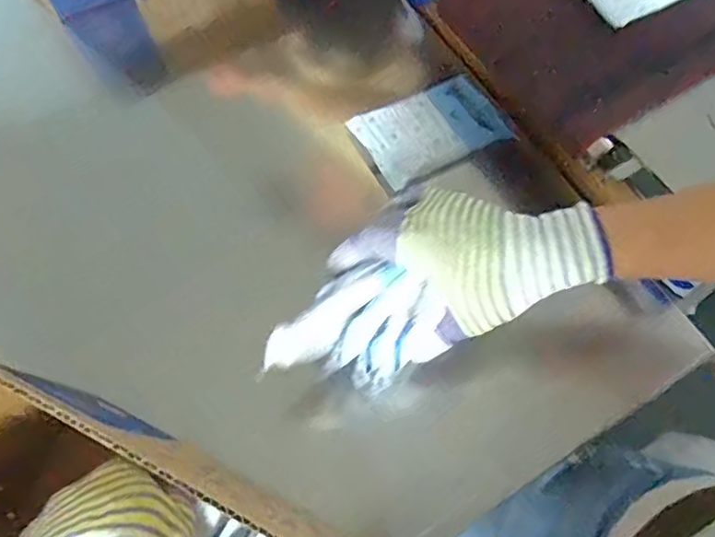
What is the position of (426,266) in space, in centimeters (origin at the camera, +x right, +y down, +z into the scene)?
(4.3, -0.1, 37.3)

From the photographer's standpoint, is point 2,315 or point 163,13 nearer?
point 163,13

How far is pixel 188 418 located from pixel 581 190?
67.3cm

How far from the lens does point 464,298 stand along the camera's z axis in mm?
374

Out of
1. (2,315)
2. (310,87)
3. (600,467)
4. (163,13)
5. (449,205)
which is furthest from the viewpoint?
(2,315)

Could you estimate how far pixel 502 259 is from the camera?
36.2 centimetres

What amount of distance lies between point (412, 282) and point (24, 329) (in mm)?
750

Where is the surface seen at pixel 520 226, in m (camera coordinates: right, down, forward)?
(0.104, -0.027, 0.375)

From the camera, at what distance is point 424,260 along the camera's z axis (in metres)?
0.372

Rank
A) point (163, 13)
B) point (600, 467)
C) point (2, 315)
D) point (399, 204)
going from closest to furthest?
point (399, 204), point (600, 467), point (163, 13), point (2, 315)

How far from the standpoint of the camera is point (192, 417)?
3.062 feet

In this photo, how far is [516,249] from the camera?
365 millimetres

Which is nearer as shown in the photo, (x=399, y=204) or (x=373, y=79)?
(x=399, y=204)

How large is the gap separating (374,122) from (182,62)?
0.305 meters

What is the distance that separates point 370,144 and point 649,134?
0.269 metres

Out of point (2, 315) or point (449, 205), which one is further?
point (2, 315)

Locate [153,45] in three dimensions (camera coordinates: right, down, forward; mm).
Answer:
(-231, -255, 692)

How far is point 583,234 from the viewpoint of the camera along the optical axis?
13.88 inches

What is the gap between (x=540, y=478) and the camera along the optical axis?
536 millimetres

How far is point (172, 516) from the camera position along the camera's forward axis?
0.292 m

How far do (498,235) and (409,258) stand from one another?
57 millimetres

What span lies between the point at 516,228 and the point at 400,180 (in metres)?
0.170

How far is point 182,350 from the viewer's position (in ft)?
3.051
